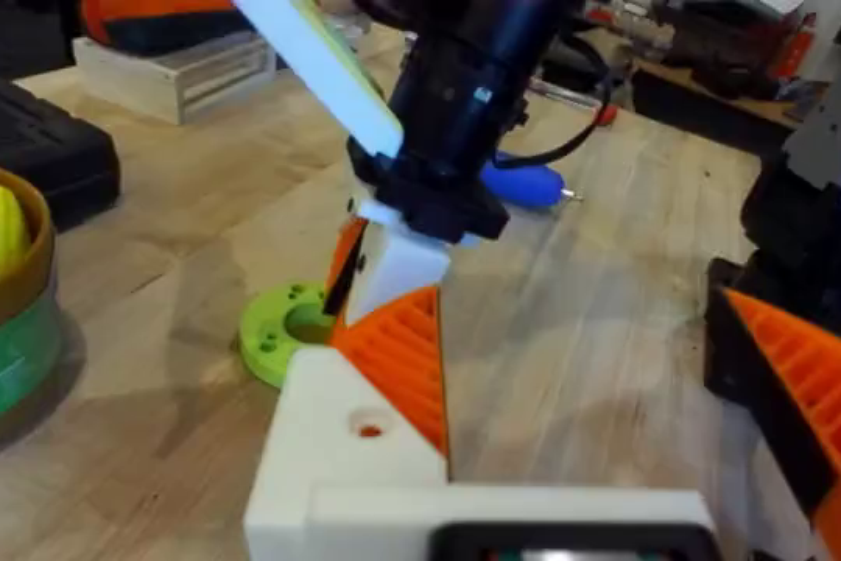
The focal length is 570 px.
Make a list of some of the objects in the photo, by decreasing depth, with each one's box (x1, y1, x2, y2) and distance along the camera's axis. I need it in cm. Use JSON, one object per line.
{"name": "blue handled screwdriver", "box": [480, 161, 582, 209], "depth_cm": 55.7}
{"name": "wooden crate", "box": [73, 31, 276, 125], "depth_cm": 54.1}
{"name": "green plastic toy", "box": [240, 284, 333, 388], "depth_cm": 35.6}

